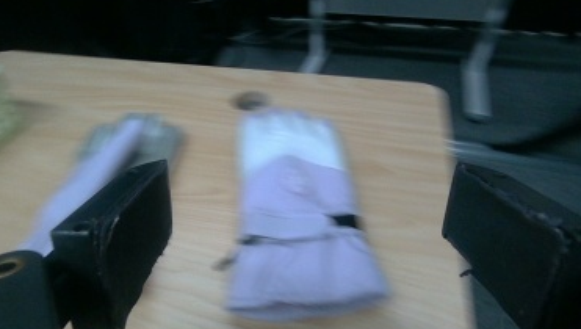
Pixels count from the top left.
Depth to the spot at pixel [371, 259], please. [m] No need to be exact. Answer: approx. 0.26 meters
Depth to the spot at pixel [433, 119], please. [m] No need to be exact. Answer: approx. 0.43 meters
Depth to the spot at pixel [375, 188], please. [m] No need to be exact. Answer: approx. 0.35 meters
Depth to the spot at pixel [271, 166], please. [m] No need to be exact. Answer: approx. 0.32 meters
